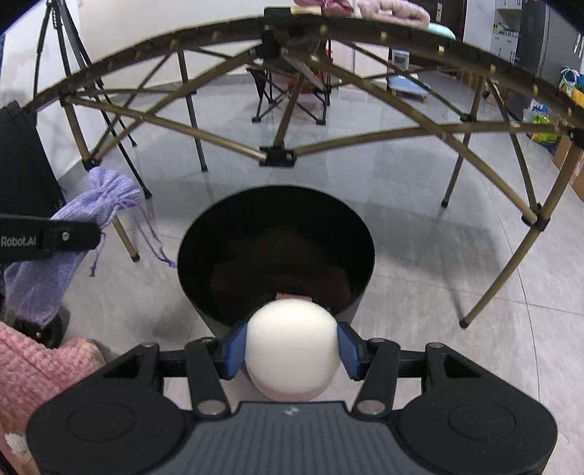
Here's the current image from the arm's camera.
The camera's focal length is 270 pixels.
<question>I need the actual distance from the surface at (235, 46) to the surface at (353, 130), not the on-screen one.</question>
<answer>125.1 centimetres</answer>
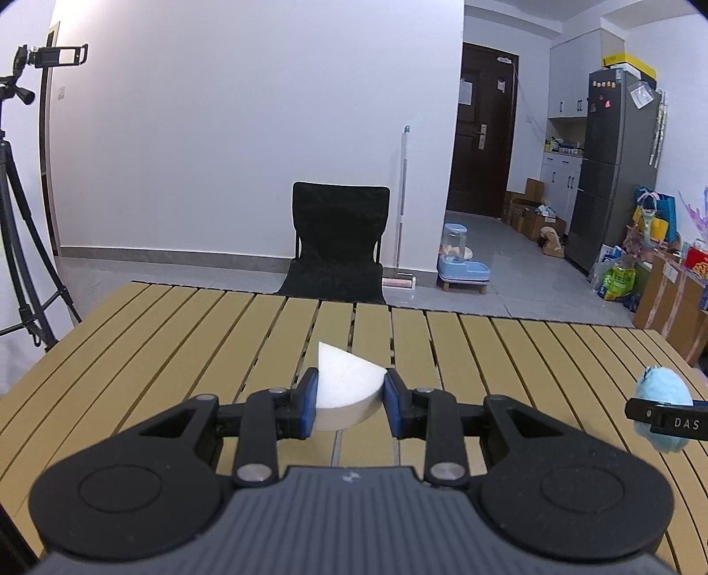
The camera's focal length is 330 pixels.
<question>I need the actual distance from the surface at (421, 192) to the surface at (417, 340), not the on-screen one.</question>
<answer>129.1 centimetres</answer>
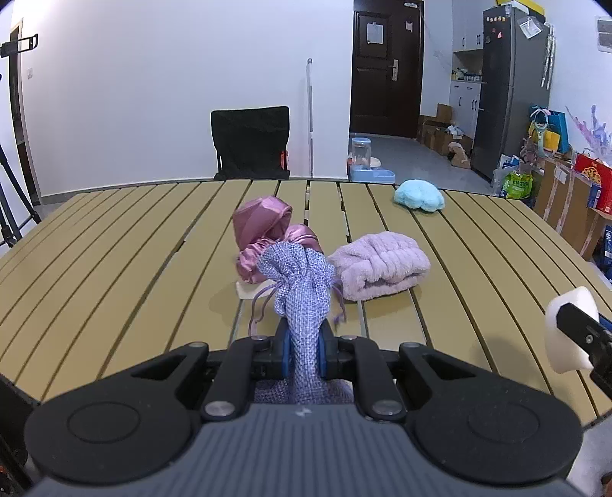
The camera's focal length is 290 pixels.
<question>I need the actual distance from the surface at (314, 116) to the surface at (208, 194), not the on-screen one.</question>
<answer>127.5 centimetres</answer>
